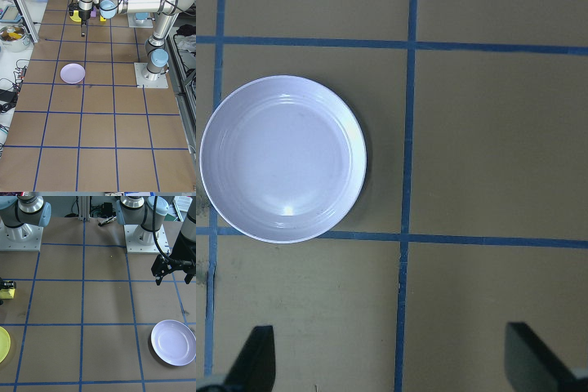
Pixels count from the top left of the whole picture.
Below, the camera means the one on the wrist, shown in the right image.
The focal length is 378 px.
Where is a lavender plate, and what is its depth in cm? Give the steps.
Pixel: (283, 159)
Edge pixels: (199, 159), (366, 159)
Apparent size = 366 - 199 = 167 px
Real size: about 19.8 cm
Distance = focal length * real size / apparent size = 378 * 19.8 / 167 = 44.8 cm
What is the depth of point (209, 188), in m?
0.449
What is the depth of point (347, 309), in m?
0.470
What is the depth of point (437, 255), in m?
0.467
